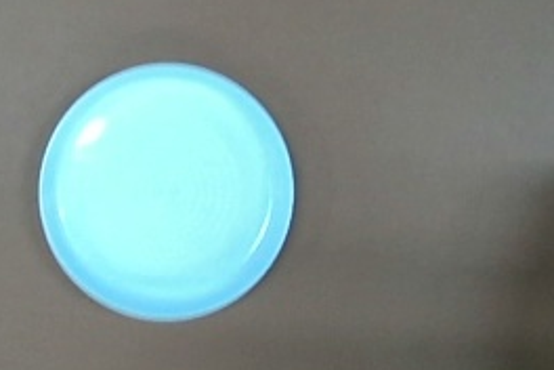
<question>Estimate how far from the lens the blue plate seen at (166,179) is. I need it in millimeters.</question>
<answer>~607 mm</answer>
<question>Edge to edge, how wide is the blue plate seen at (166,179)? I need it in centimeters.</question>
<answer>~18.5 cm</answer>
